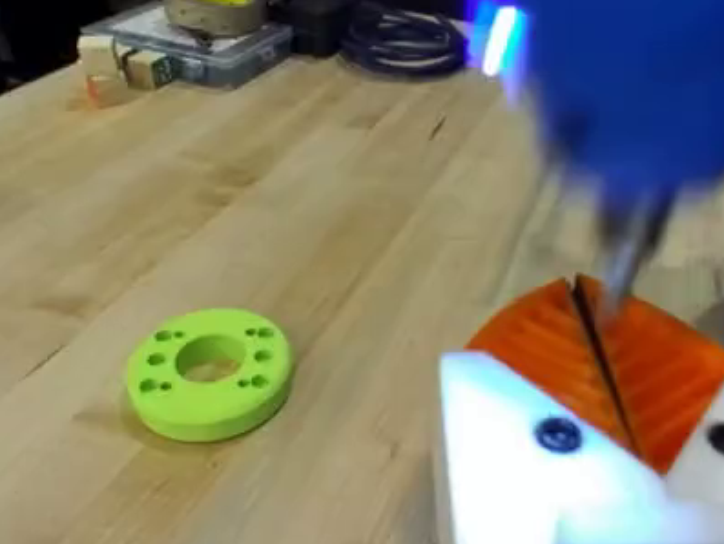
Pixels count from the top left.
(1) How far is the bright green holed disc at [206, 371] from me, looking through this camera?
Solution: 39.0 cm
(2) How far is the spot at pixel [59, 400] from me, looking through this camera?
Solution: 37.7 cm
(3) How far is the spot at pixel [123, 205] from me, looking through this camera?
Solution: 53.6 cm
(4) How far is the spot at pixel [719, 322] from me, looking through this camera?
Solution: 42.9 cm
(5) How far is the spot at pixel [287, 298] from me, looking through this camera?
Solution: 44.7 cm
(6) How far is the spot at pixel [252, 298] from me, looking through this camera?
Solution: 44.7 cm
